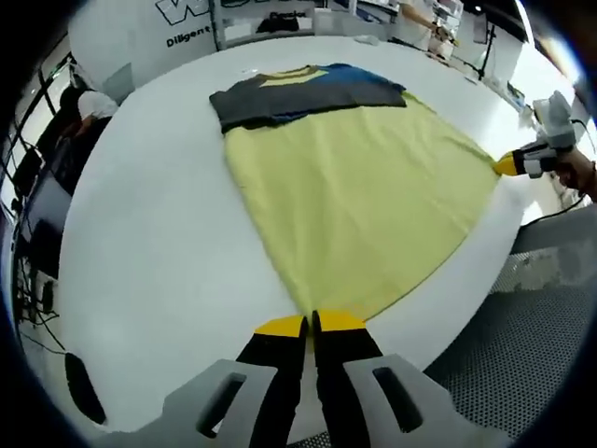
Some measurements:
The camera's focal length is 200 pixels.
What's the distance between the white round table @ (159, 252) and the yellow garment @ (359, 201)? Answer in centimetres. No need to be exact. 19cm
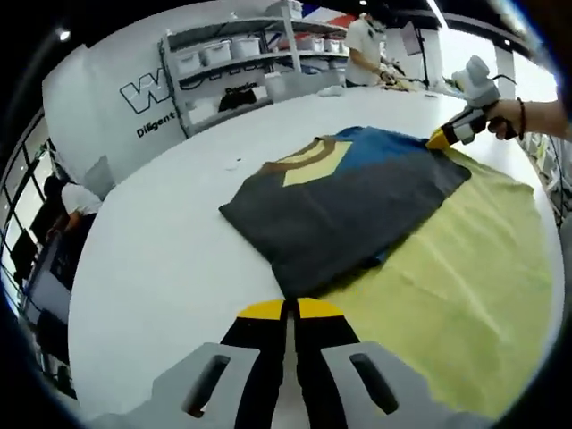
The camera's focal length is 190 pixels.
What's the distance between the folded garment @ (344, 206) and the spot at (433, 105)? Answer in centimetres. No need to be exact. 86cm
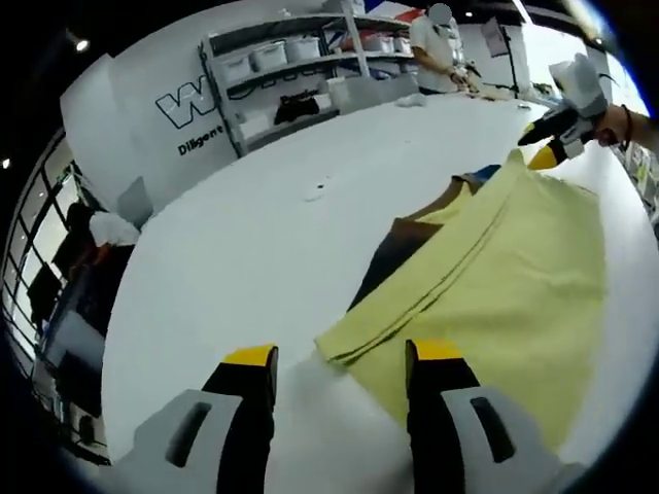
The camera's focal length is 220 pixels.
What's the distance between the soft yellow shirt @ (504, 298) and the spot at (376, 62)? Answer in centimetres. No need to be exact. 372cm
